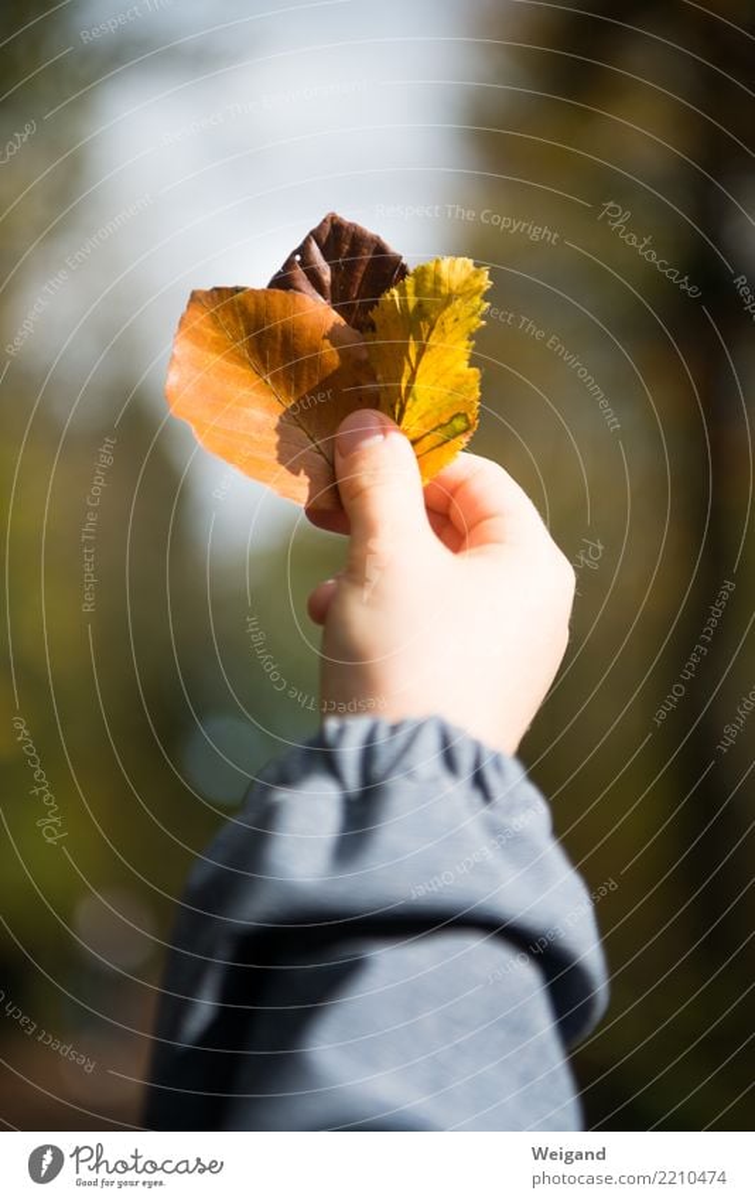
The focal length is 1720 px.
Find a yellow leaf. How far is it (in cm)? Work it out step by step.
Location: (430, 355)
Edges: (427, 477), (433, 259)
Size in pixels = sqrt((433 - 427)^2 + (477 - 259)^2) = 218 px
Real size ≈ 5.2 cm
Depth = focal length * real size / size in pixels = 1720 * 5.2 / 218 = 41.0 cm
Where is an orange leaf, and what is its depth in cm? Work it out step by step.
Location: (269, 384)
Edges: (209, 290), (337, 505)
Size in pixels = sqrt((337 - 209)^2 + (505 - 290)^2) = 250 px
Real size ≈ 6.1 cm
Depth = focal length * real size / size in pixels = 1720 * 6.1 / 250 = 42.0 cm
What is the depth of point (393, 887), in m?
0.390
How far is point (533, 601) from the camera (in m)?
0.437
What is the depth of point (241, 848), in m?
0.379
